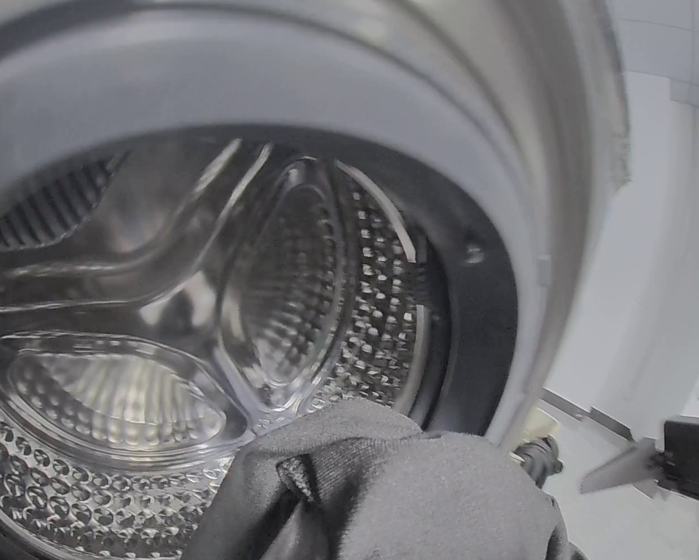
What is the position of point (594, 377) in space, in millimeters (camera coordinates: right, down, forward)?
(1877, 656, 1758)

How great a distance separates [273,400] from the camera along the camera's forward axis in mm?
414

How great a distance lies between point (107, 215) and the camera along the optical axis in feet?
0.784

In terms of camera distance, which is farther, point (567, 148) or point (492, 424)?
point (492, 424)

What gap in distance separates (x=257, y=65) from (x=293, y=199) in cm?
36.3

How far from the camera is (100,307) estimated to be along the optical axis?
0.245 metres

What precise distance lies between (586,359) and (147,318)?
2.606m

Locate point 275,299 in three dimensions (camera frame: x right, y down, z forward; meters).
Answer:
(-0.100, 0.024, 0.388)

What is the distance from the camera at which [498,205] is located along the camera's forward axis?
0.089 metres

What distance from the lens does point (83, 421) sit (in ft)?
0.795

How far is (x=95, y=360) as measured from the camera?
9.96 inches

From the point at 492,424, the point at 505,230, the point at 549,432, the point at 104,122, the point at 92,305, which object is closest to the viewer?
the point at 104,122

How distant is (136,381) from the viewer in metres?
0.287

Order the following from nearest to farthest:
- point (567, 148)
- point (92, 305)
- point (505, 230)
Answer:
point (505, 230) < point (567, 148) < point (92, 305)

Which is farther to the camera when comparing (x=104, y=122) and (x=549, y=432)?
(x=549, y=432)

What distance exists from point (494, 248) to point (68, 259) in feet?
1.159

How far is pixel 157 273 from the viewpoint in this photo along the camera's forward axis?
0.889 feet

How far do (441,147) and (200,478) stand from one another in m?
0.440

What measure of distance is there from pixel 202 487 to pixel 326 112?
0.424m

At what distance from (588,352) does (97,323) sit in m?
2.653

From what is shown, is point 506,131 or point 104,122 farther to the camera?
point 506,131

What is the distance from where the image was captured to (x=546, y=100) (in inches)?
4.16

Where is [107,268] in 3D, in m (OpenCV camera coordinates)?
(-0.242, -0.021, 0.244)
